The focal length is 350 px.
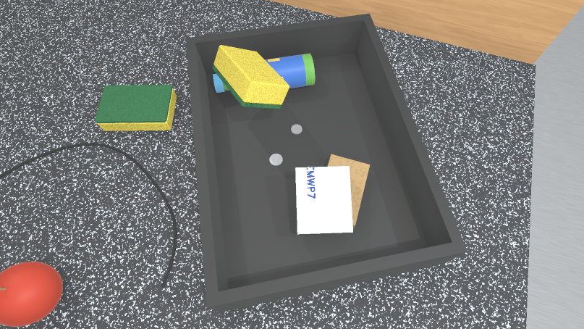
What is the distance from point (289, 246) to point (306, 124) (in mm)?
198

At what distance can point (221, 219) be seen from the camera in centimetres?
49.3

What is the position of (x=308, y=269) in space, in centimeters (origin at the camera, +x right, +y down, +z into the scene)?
(2.2, 13.9, 46.1)

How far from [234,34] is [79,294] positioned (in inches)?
16.75

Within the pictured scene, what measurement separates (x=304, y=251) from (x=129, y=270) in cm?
23.2

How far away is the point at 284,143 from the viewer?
54.8cm

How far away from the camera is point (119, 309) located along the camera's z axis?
0.447 m

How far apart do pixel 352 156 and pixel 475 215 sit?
0.196 metres

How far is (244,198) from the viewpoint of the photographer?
1.668 feet

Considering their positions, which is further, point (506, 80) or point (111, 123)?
point (506, 80)

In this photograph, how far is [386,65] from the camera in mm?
524

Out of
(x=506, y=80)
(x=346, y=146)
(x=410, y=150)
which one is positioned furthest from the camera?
(x=506, y=80)

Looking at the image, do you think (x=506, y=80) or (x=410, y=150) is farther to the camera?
(x=506, y=80)

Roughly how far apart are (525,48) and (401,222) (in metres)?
0.433

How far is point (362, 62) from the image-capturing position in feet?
2.003

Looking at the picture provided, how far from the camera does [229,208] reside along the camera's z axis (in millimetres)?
502

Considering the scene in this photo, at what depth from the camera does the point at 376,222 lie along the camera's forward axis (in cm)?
48.9

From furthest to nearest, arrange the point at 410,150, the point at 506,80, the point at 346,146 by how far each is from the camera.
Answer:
the point at 506,80 → the point at 346,146 → the point at 410,150

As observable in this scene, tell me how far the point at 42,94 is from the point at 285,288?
52.9 centimetres

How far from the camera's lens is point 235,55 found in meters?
0.482

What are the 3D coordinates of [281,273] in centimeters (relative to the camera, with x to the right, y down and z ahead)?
(-1.4, 14.3, 46.0)

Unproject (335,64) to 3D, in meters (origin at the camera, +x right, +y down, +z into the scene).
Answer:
(0.078, -0.179, 0.620)

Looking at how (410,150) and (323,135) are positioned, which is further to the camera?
(323,135)
